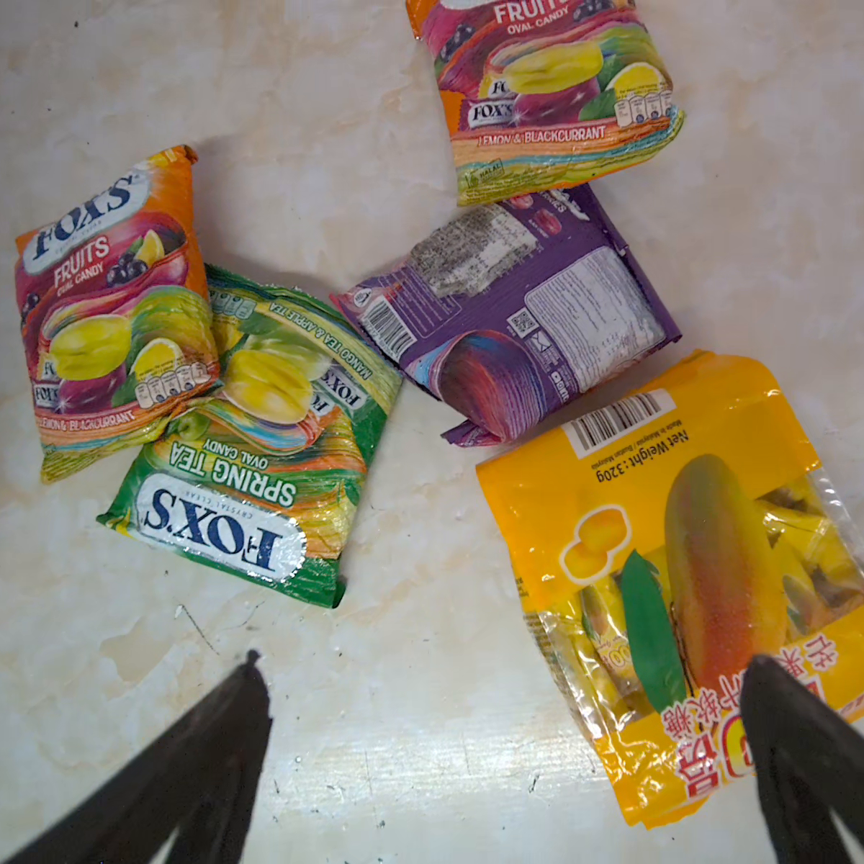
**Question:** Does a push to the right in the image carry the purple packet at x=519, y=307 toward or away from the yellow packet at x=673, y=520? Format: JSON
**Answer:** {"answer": "toward"}

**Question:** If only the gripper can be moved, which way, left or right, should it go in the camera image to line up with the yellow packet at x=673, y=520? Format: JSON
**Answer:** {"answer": "right"}

